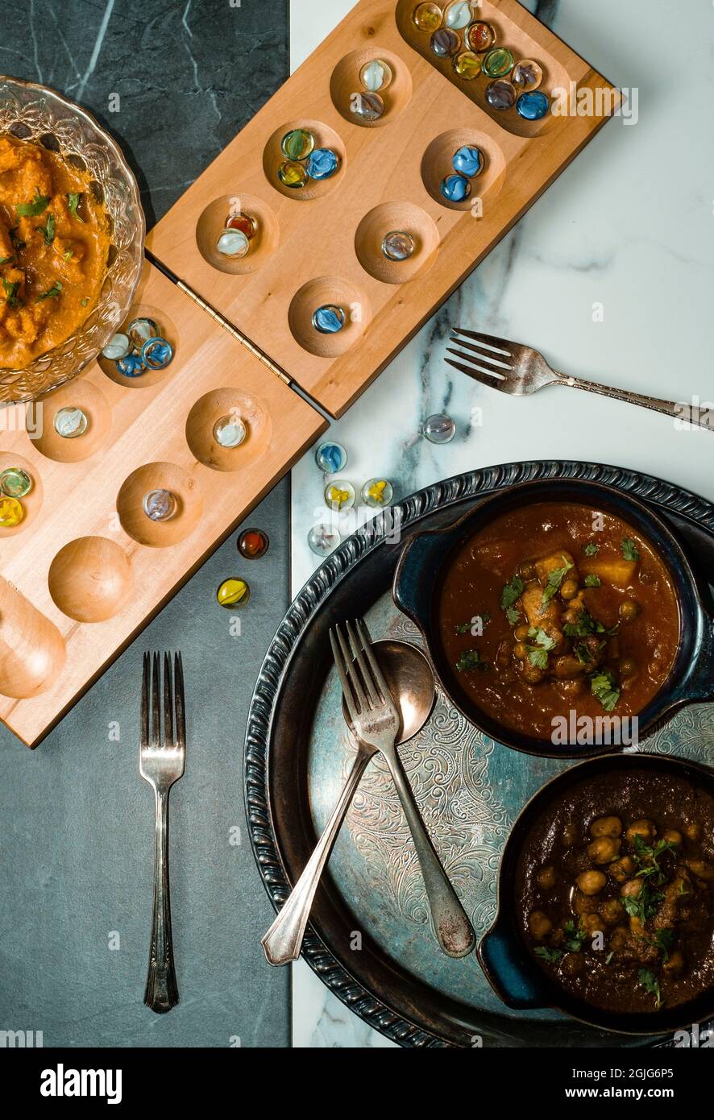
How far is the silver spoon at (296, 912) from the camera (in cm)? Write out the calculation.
Opposite edges: (410, 643), (289, 964)
Real span across the view ≈ 17.7 cm
Span in pixels = sqrt((410 - 289)^2 + (964 - 643)^2) = 343 px
Focal length ≈ 1610 px
Distance = focal length * real span / span in pixels = 1610 * 17.7 / 343 = 83.1 cm
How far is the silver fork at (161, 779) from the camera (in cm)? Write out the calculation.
Opposite edges: (161, 652), (161, 1013)
Real span across the view ≈ 19.5 cm
Span in pixels = 1013 - 652 = 361 px
Distance = focal length * real span / span in pixels = 1610 * 19.5 / 361 = 87.0 cm
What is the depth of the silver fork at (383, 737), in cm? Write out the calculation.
Opposite edges: (336, 626), (470, 953)
Real span across the view ≈ 18.3 cm
Span in pixels = sqrt((470 - 336)^2 + (953 - 626)^2) = 353 px
Distance = focal length * real span / span in pixels = 1610 * 18.3 / 353 = 83.5 cm
